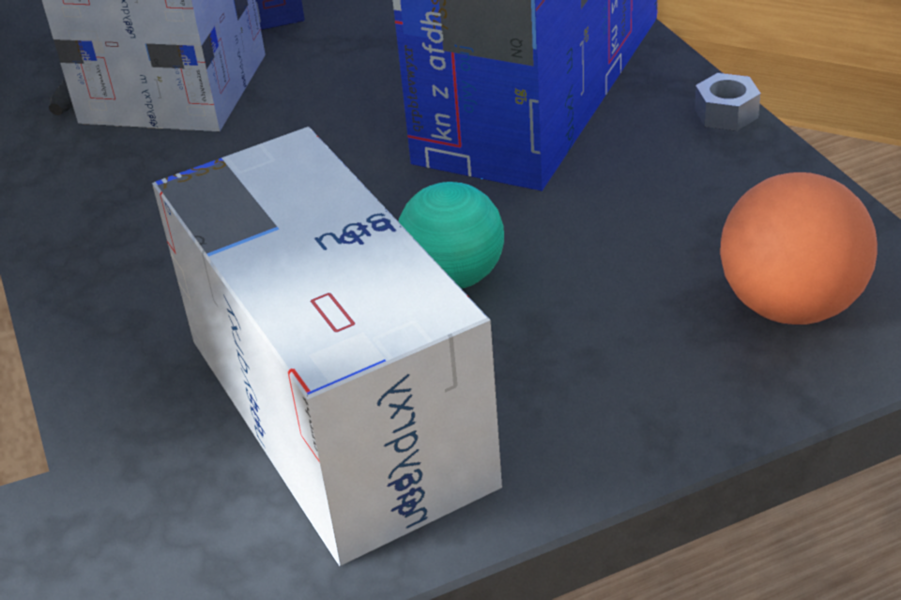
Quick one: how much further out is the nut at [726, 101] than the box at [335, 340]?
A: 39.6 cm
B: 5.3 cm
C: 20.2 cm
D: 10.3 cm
C: 20.2 cm
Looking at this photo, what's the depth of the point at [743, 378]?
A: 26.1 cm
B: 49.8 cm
B: 49.8 cm
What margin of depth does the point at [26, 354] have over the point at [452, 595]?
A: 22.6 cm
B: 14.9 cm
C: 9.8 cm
C: 9.8 cm
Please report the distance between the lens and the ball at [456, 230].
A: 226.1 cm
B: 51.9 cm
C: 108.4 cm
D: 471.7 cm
B: 51.9 cm
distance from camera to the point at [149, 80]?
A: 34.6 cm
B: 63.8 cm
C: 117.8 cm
B: 63.8 cm
